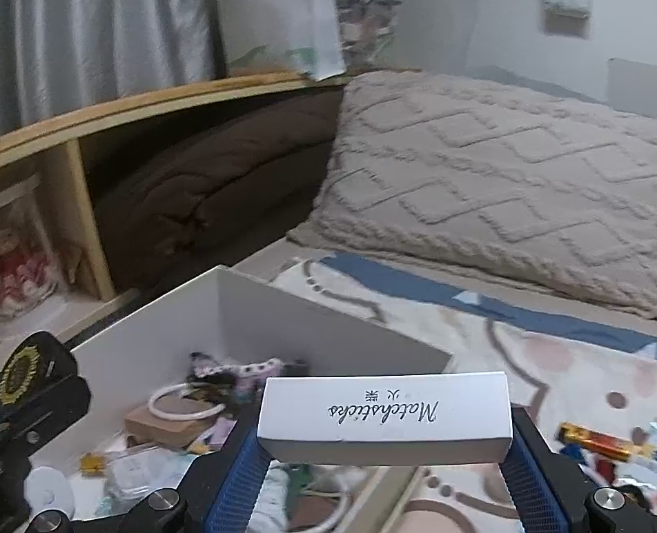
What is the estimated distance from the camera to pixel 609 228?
0.567m

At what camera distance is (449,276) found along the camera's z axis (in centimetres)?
66.4

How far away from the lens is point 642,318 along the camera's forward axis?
51.7cm

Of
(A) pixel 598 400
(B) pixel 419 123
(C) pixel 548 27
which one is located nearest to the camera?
(A) pixel 598 400

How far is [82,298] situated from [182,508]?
0.653m

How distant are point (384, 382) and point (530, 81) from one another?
1051 mm

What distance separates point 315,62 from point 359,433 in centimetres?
84.2

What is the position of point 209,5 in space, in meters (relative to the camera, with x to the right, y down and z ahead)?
(-0.312, -0.645, 0.887)

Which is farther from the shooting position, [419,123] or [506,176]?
[419,123]

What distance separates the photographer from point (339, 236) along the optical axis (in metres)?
0.764

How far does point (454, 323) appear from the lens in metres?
0.506

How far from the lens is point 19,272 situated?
552 mm

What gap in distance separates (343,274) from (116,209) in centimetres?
35.9

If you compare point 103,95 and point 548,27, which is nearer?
point 103,95

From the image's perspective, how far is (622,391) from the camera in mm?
364

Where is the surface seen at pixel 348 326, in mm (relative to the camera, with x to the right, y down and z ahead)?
(17, 51, 364)

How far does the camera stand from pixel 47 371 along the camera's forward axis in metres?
0.142

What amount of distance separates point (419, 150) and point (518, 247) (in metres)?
0.243

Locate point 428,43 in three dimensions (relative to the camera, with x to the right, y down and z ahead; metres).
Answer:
(0.278, -0.687, 1.147)

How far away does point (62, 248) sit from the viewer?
600 millimetres

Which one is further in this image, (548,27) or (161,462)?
(548,27)

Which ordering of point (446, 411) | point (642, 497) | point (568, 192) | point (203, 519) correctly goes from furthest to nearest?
point (568, 192)
point (642, 497)
point (446, 411)
point (203, 519)

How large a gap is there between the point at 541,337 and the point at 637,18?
0.958 meters
